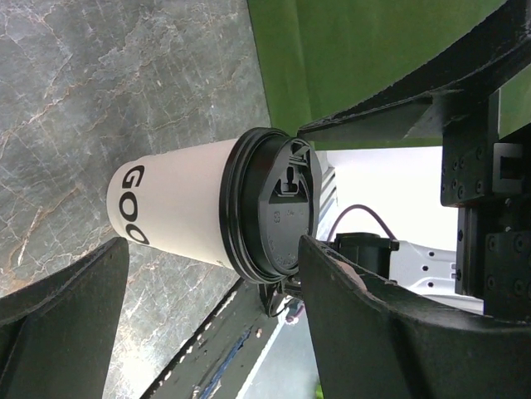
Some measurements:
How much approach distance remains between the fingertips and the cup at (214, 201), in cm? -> ~3.6 centimetres
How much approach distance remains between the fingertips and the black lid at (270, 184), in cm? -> ~4.1 centimetres
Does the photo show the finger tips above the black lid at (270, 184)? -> no
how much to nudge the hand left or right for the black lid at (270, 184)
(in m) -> 0.030 metres to the right
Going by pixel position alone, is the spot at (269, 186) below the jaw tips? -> no
